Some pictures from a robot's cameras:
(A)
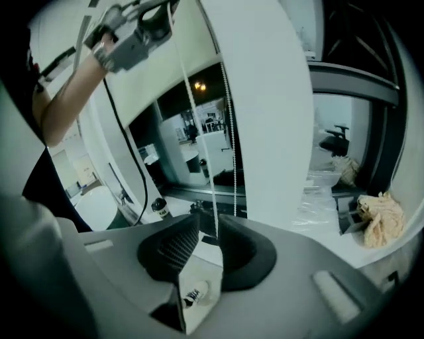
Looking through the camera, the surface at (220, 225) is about 9.1 cm away.
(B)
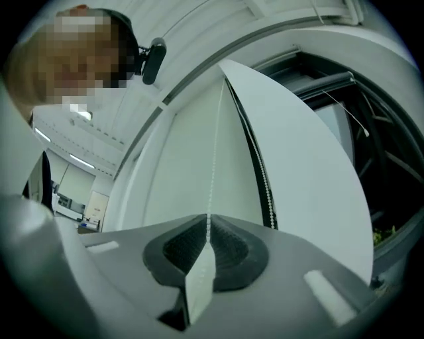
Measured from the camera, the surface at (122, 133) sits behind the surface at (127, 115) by 32.1 cm.
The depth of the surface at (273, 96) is 13.3 cm.
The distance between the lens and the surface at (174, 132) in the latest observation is 76.8 cm.
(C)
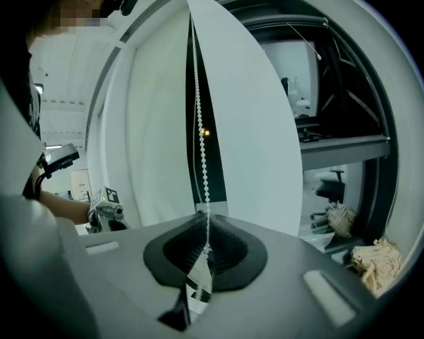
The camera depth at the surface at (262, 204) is 11.5 cm.
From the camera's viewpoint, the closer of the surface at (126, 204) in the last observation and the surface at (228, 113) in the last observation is the surface at (228, 113) in the last observation.
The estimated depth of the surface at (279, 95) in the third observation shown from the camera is 8.5 cm.
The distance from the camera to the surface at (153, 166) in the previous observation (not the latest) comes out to 71.2 cm.
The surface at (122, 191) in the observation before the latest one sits 154.5 cm from the camera.
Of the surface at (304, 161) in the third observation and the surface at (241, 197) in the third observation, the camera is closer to the surface at (241, 197) in the third observation.
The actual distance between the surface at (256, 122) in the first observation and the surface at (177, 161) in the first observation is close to 93.2 cm.
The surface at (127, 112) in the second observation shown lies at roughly 123.2 cm from the camera.
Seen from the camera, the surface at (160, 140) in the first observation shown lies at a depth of 81.4 cm.
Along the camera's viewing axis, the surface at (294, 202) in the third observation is 10.2 cm out.
